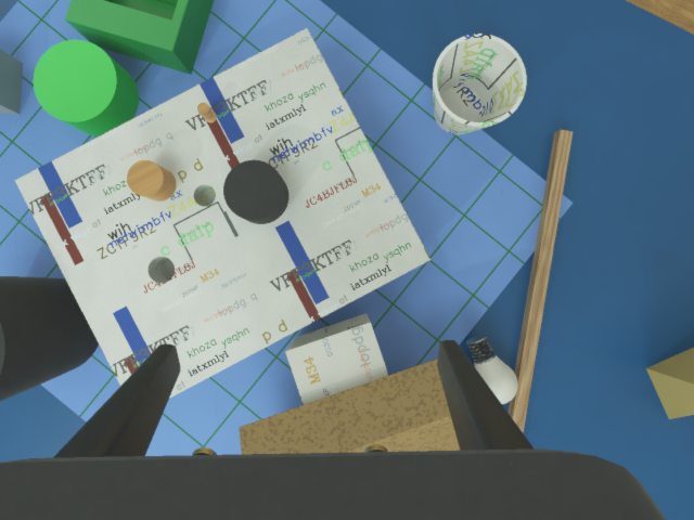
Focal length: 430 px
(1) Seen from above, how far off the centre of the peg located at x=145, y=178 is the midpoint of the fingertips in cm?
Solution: 11.2
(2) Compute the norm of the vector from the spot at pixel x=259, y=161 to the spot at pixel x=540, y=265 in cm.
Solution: 19.1
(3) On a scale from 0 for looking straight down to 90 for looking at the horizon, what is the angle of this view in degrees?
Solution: 1
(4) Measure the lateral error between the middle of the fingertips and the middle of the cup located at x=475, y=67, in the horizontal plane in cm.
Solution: 16.1
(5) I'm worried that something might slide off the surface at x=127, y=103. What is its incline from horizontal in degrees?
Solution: 90
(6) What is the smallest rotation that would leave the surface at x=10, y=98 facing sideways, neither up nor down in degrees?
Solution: 0
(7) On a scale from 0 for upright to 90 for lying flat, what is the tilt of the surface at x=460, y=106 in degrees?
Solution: 90
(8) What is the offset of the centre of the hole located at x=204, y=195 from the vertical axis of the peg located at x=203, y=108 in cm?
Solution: 4.1
